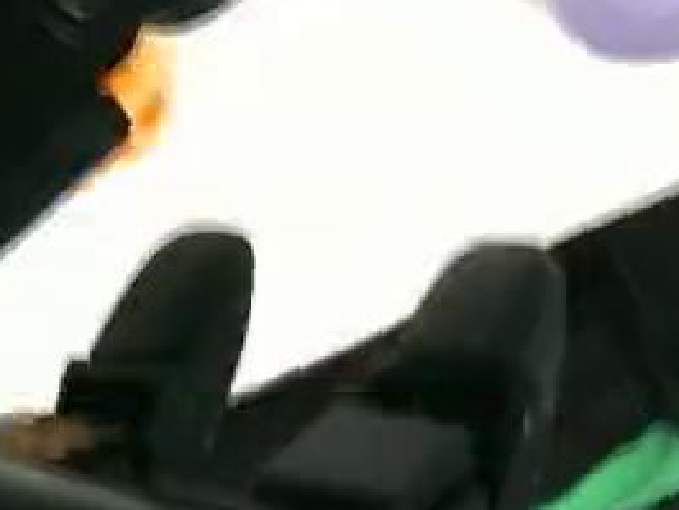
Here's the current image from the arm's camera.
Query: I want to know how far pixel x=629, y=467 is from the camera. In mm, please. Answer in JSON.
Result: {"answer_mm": 861}
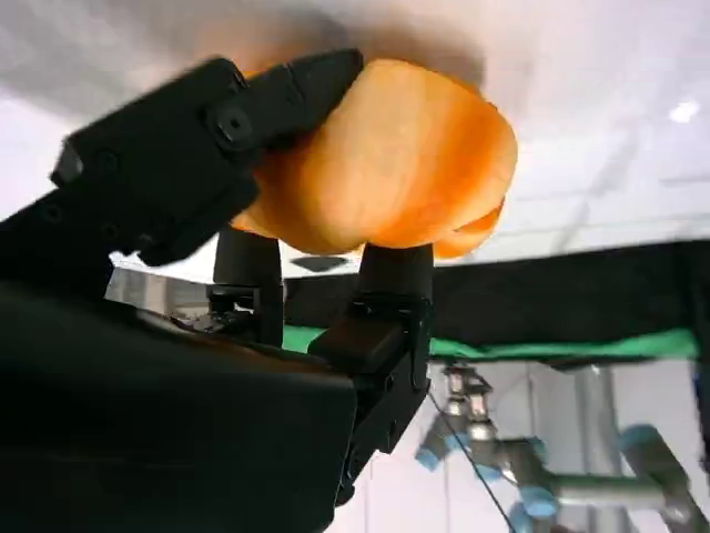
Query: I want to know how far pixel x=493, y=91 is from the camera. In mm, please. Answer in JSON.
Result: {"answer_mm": 149}
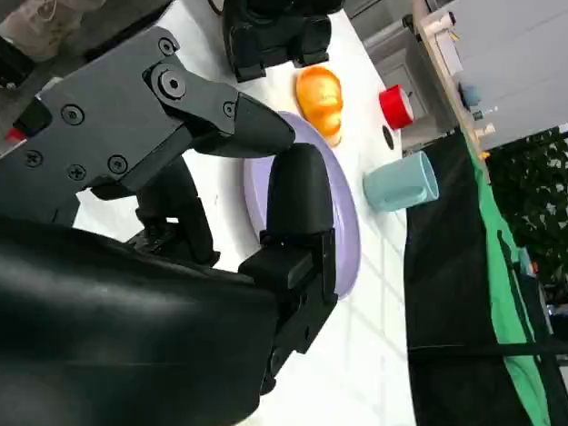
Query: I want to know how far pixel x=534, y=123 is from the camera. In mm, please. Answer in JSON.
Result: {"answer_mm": 2312}
